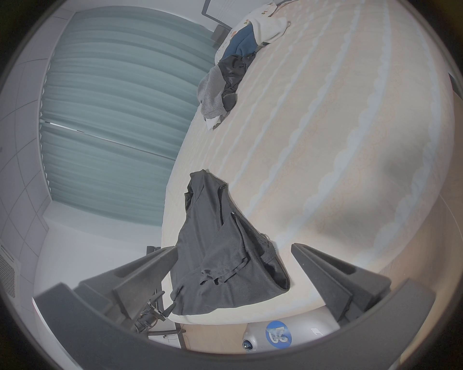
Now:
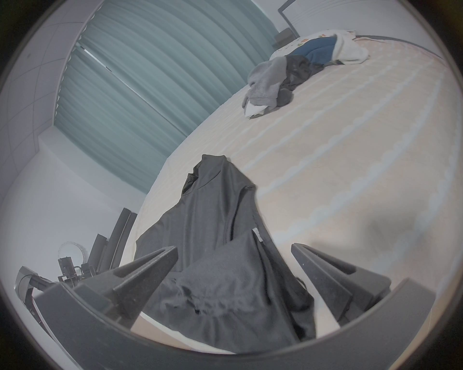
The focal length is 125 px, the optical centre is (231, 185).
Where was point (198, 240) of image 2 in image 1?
[206, 237]
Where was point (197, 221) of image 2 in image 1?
[202, 225]
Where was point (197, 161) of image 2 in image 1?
[188, 180]
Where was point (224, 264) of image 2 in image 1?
[223, 245]
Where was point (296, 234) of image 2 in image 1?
[254, 206]
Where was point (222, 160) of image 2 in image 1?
[203, 173]
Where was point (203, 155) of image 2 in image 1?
[191, 174]
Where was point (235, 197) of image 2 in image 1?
[217, 197]
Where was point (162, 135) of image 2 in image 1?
[153, 168]
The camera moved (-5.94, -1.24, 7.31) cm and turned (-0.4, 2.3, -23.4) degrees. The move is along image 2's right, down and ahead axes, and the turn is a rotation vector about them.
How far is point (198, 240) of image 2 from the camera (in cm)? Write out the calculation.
In image 1: (206, 237)
Lens distortion: small
Without the rotation = (206, 237) rotated by (0.4, -2.3, 23.4) degrees = (182, 221)
Parallax in y = 221 - 240 = -19 px
Pixels from centre = 221 - 185 = 36 px
Depth = (focal length × move down - pixels from centre × move ahead) / parallax = (125 × (-1.24) - 36 × 7.31) / (-19) = (-155 - 263.16) / (-19) = -418.16 / (-19) = 22.0 cm
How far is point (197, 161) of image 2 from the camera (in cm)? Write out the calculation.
In image 1: (188, 180)
Lens distortion: small
Without the rotation = (188, 180) rotated by (0.4, -2.3, 23.4) degrees = (188, 161)
Parallax in x = 188 - 197 = -9 px, too small to triangulate
Estimated depth ≈ 49.7 cm
